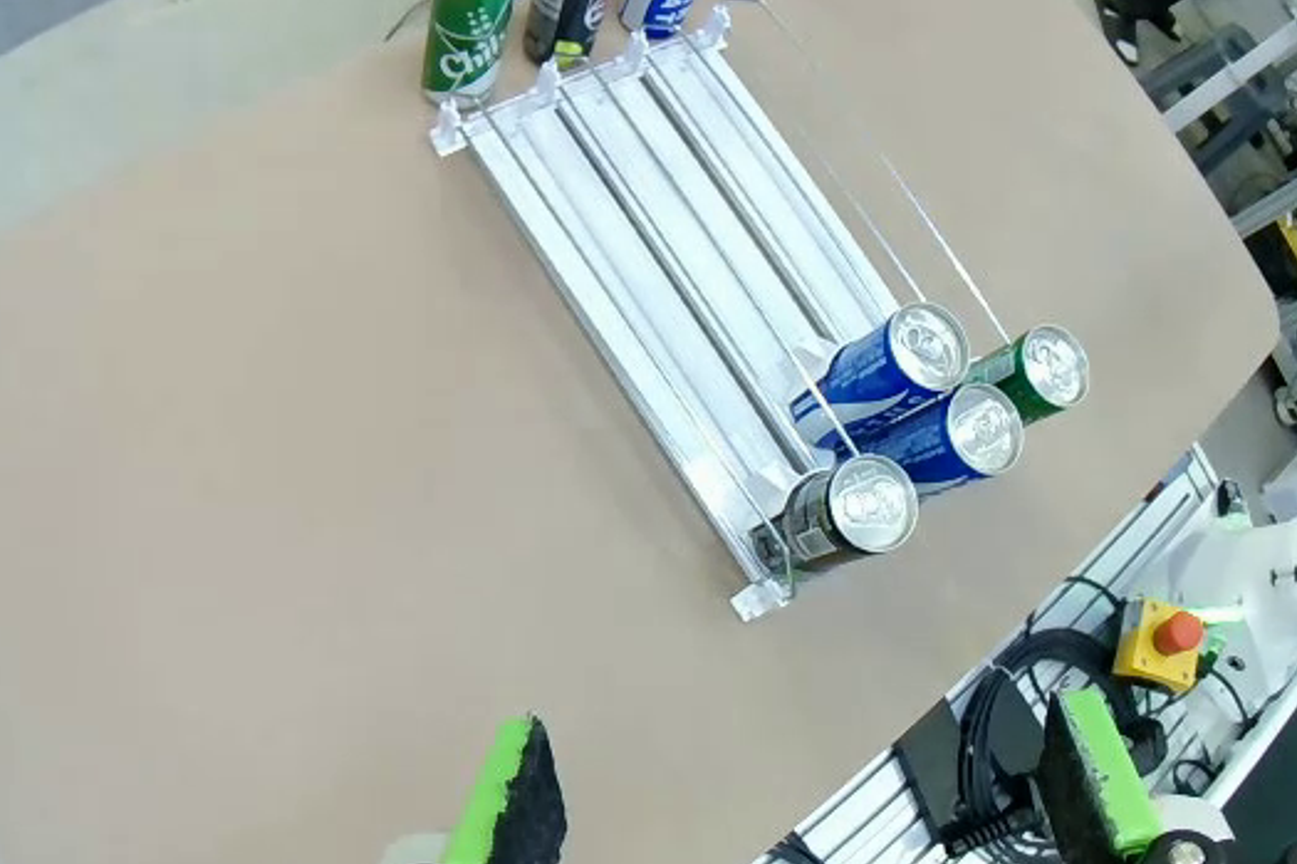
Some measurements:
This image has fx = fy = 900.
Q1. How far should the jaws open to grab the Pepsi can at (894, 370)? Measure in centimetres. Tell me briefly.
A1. Close to 5.0 centimeters.

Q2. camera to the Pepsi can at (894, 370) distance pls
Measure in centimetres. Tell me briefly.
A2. Estimated at 47.4 centimeters.

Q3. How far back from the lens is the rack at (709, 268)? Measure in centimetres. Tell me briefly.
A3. Roughly 59.5 centimeters.

